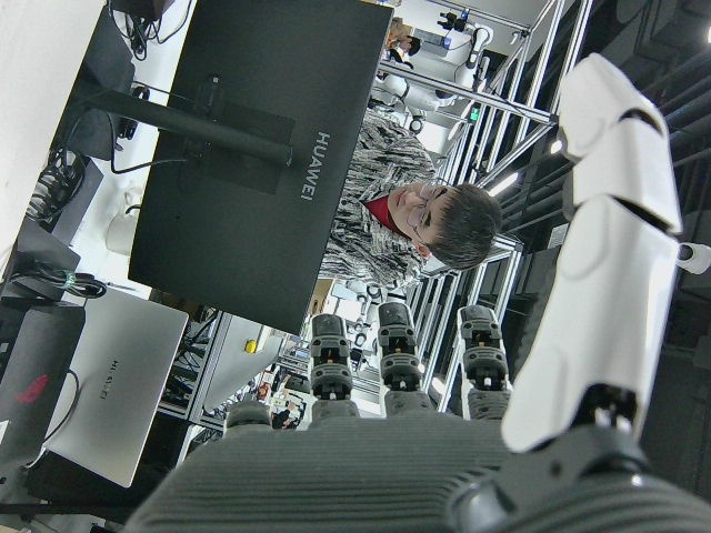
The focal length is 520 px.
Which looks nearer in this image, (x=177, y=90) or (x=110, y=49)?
(x=110, y=49)

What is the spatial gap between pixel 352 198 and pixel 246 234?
0.575 m

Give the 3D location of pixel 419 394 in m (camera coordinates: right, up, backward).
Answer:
(0.024, -0.049, -0.202)

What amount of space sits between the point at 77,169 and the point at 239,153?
0.825 feet

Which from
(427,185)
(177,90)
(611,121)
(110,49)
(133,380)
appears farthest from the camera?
(427,185)

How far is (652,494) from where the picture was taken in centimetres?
7.4

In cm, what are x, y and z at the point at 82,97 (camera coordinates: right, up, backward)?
(-38.7, 24.4, -72.3)

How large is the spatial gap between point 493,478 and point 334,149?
0.743 m

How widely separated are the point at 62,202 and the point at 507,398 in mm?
792

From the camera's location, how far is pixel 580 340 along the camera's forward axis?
91mm

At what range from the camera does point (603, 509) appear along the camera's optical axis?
7.5 cm

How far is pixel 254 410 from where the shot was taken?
0.616ft

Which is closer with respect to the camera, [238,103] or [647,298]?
[647,298]

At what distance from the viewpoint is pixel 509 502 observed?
3.32 inches

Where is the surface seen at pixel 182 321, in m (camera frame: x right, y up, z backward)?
(-0.310, -0.091, -0.916)

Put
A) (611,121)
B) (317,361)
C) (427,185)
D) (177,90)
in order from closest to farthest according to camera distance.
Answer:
(611,121)
(317,361)
(177,90)
(427,185)

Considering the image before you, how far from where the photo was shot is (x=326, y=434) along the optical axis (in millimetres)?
112

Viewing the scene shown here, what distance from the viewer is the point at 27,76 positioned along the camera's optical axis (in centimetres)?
54.8

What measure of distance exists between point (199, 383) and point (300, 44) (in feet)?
5.698

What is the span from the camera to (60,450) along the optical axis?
3.067 ft

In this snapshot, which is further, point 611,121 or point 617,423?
point 611,121

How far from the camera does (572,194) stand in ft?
0.350

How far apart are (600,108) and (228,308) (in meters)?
0.780
